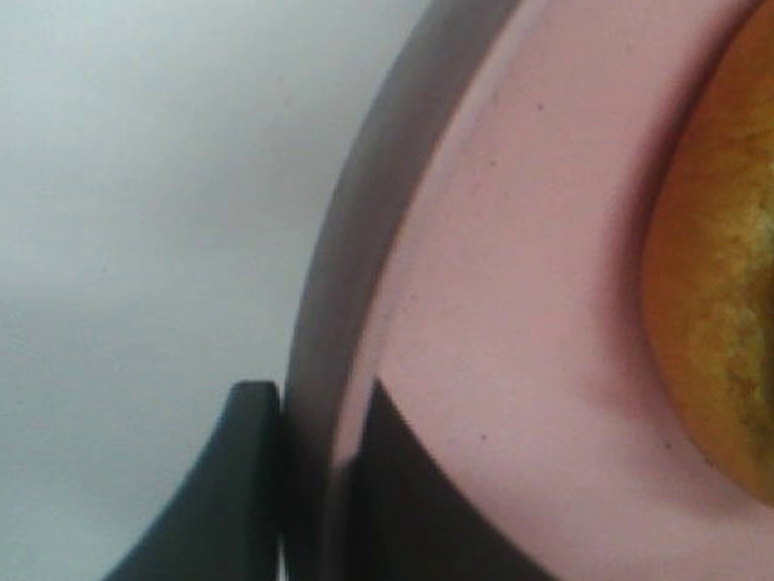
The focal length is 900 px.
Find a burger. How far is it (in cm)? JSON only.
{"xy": [740, 298], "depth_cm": 13.0}
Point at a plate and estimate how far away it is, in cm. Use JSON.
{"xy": [520, 260], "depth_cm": 13.0}
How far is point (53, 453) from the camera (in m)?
0.23
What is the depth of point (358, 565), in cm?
8.1
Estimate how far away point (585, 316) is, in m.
0.14
